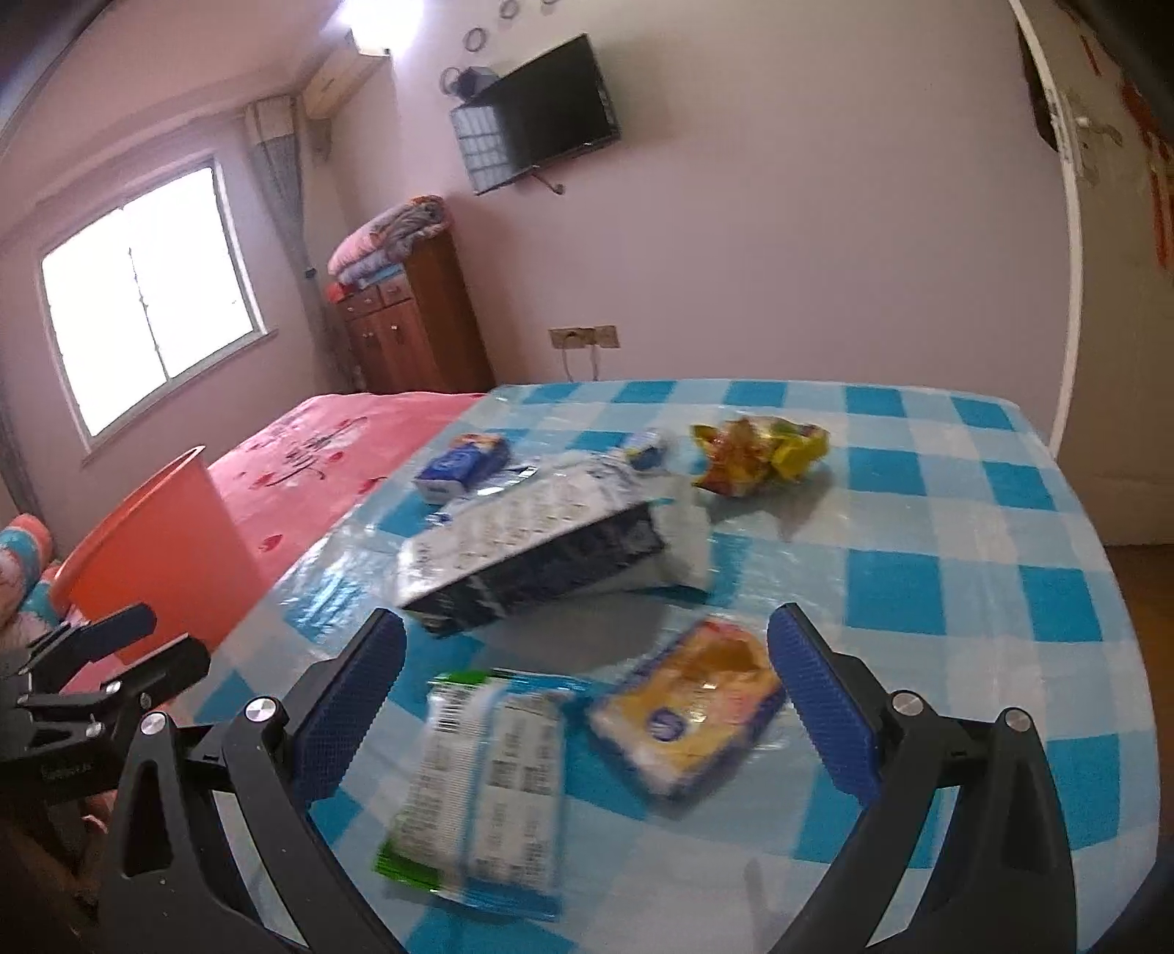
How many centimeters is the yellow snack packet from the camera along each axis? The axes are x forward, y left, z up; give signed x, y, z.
(15.6, -3.8, -9.1)
